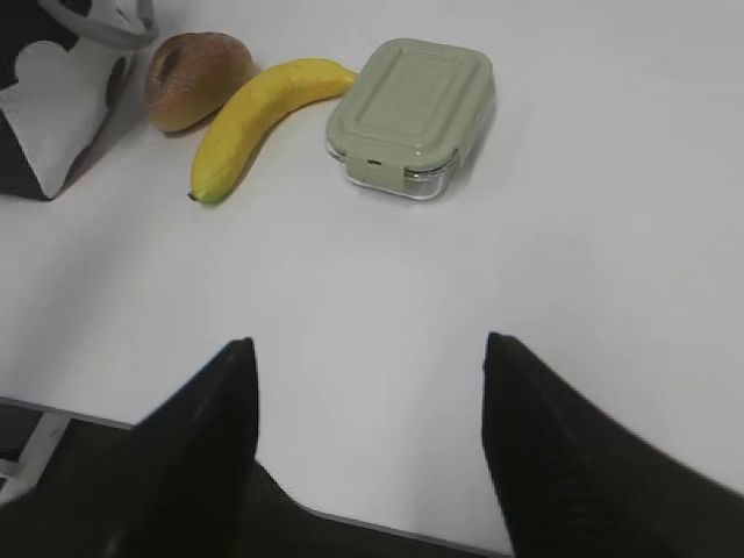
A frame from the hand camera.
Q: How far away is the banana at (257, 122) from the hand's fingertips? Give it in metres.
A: 0.402
